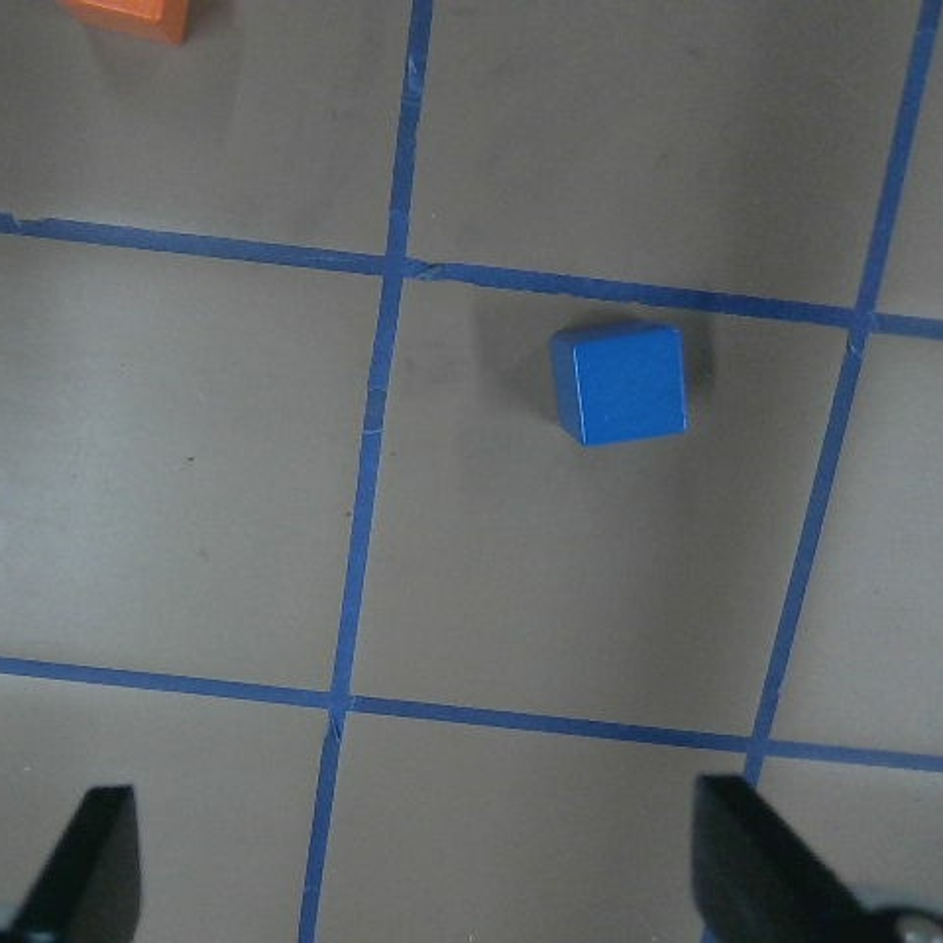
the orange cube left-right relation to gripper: Left
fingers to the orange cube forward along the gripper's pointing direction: 264 mm
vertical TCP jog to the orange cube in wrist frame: Up by 231 mm
